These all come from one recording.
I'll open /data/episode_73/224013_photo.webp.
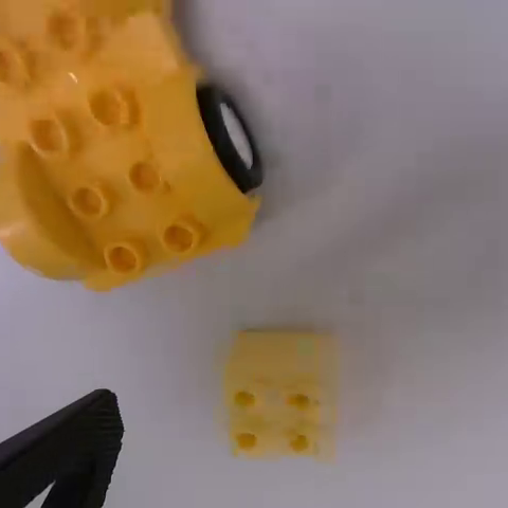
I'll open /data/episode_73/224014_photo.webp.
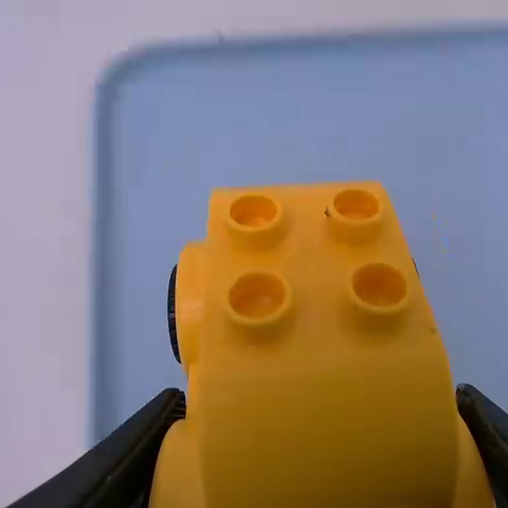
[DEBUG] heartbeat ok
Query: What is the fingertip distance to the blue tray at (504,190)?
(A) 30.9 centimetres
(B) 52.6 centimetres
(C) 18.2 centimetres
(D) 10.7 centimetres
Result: (C)
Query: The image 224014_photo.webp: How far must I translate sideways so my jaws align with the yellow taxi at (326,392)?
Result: 0.1 centimetres right.
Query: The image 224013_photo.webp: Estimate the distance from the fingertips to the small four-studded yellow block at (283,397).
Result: 2.4 centimetres.
